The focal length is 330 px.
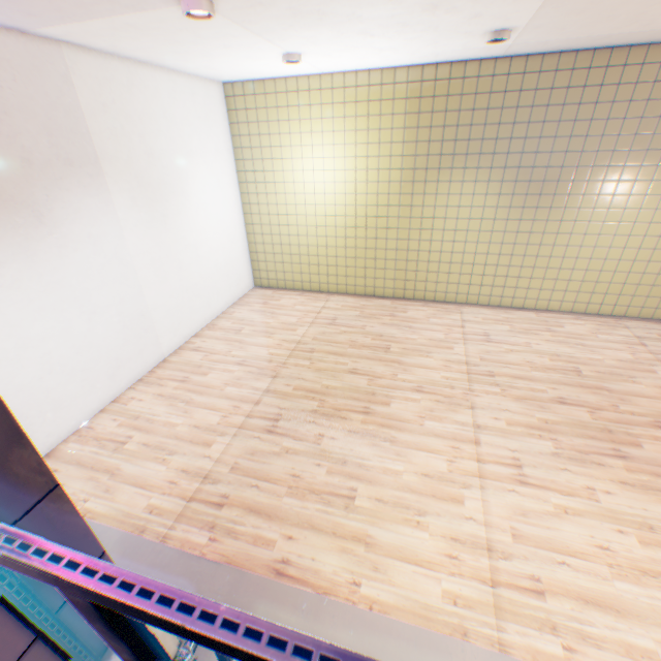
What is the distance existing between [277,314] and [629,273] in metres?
7.05

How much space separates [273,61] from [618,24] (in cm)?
443

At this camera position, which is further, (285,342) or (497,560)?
(285,342)

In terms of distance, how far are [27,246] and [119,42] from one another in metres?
2.61

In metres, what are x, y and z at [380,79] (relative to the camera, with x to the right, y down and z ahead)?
(0.90, -4.52, 5.95)

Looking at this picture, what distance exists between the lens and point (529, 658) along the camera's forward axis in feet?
7.88

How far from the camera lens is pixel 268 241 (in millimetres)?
8094

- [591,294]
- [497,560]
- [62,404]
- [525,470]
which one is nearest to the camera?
[497,560]

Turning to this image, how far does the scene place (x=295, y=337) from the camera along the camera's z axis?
650cm

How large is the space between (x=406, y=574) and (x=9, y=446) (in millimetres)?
3008

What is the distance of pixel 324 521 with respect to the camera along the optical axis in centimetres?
332

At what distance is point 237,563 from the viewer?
3.01 metres

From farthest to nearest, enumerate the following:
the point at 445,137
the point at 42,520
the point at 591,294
1. the point at 591,294
2. the point at 445,137
3. the point at 42,520

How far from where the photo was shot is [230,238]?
296 inches

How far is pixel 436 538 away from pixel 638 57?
731 centimetres

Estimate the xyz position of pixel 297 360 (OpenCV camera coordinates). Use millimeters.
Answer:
(-570, 534, 5789)

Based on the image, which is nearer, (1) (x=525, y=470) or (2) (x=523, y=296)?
(1) (x=525, y=470)

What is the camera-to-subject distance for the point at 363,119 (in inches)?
249

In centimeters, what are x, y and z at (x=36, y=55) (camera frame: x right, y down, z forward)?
(-320, -300, 360)

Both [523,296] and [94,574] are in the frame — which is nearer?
[94,574]

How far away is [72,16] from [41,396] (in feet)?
13.1

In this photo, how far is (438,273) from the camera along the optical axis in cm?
734

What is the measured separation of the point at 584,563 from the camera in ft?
9.59
